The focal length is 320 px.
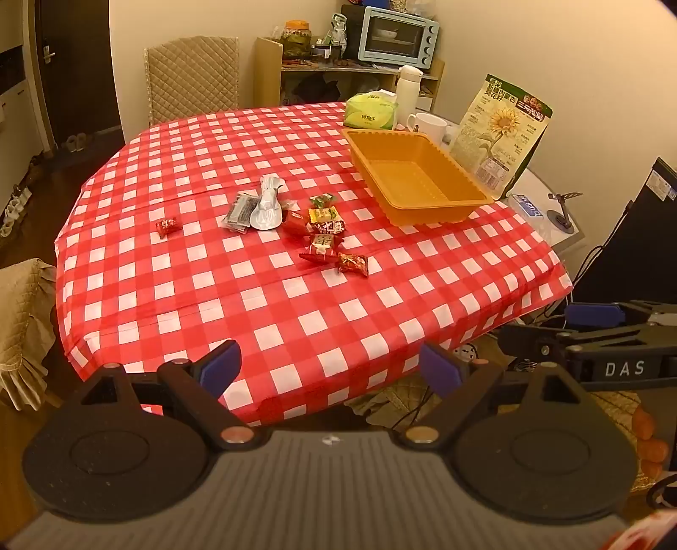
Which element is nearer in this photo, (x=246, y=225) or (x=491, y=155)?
(x=246, y=225)

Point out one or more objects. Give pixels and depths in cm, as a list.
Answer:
- silver packet (267,203): 47.8 cm
- tall sunflower-seed bag (501,135): 59.4 cm
- empty orange tray (417,175): 65.0 cm
- white mug (430,125): 69.4 cm
- dark packet (240,210): 46.7 cm
- pale blue toaster oven (397,36): 127.9 cm

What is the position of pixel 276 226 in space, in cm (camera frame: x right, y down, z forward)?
(-8.1, -6.2, 46.5)

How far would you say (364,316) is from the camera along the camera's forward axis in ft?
1.27

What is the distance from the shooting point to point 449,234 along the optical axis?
513 mm

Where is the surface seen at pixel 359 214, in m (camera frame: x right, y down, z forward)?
(0.050, -0.089, 0.527)

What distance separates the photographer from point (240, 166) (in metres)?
0.60

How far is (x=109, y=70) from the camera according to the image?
6.337 ft

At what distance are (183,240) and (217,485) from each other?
453 millimetres

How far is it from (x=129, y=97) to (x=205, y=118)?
87.0 centimetres

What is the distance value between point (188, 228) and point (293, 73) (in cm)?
143.3

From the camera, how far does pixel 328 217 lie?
1.636 ft

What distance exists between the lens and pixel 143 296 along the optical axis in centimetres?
36.1

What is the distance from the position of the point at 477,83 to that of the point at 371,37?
562mm

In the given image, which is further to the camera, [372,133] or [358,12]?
[358,12]

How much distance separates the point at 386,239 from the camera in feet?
1.61

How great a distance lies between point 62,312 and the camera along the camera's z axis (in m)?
0.33

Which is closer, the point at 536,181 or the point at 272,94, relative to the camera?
the point at 536,181
